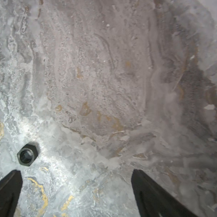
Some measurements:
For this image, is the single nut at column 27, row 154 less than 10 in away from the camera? yep
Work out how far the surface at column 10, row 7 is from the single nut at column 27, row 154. about 6.6 in
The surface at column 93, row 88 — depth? about 5.9 in
